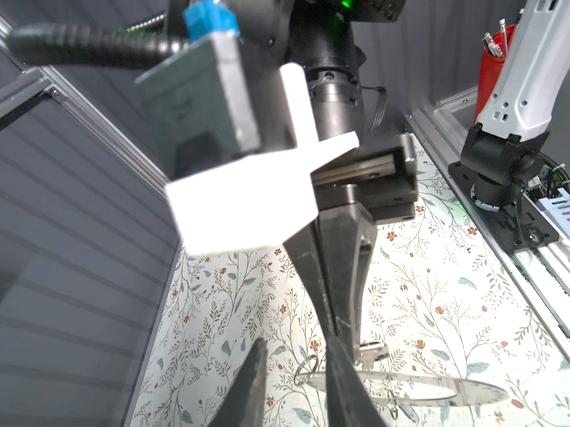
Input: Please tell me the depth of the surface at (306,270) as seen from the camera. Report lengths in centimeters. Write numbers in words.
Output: thirteen centimetres
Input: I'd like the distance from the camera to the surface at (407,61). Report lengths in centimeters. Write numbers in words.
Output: fifty-four centimetres
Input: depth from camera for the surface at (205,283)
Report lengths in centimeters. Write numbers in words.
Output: sixty-one centimetres
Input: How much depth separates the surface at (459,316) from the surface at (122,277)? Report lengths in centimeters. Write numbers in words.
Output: twenty-five centimetres
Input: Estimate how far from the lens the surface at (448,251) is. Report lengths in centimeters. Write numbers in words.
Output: forty centimetres
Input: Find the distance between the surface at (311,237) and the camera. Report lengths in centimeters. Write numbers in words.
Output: twelve centimetres
